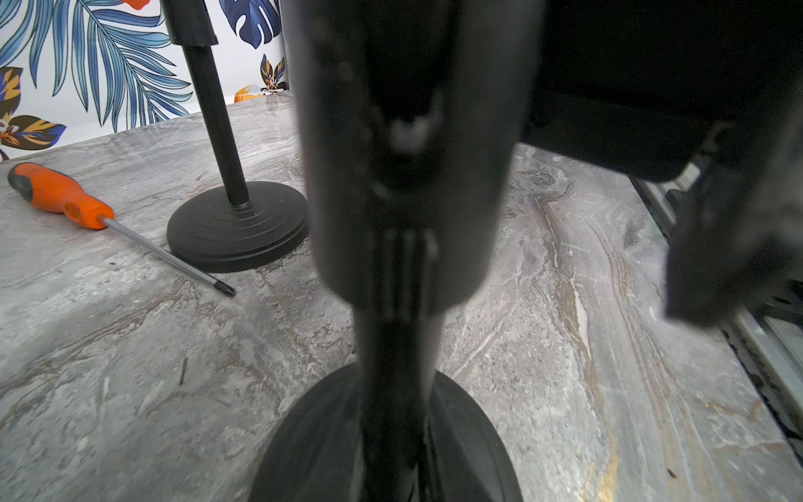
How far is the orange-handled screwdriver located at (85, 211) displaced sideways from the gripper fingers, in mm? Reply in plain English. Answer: The arm's lateral step to align the jaws with the orange-handled screwdriver located at (85, 211) is 246 millimetres left.
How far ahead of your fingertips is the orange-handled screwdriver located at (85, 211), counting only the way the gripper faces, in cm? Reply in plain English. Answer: Counting only the direction the gripper points, the orange-handled screwdriver located at (85, 211) is ahead of the jaw tips by 14.4 centimetres.
